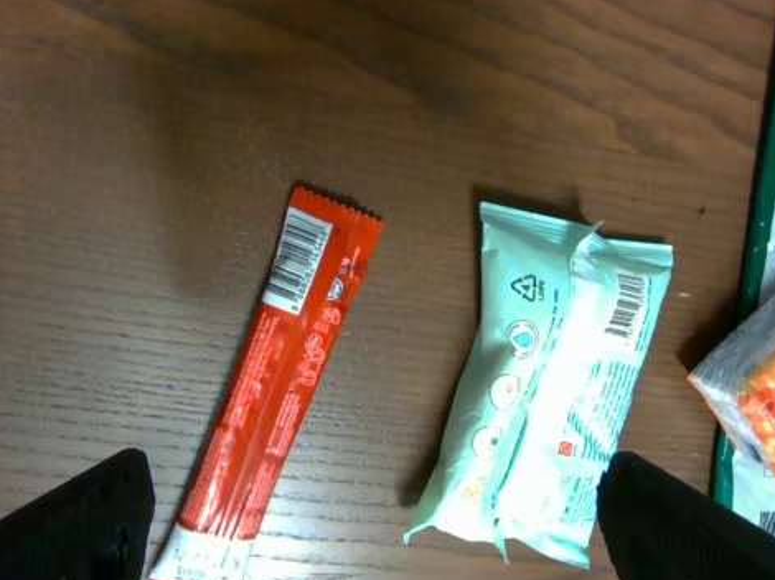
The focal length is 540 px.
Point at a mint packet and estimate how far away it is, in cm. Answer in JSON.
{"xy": [574, 284], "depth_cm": 18.5}
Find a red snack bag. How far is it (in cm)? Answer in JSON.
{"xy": [328, 236], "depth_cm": 18.1}
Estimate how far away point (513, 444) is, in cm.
19.2
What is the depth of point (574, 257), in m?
0.188
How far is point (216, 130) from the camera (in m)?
0.175
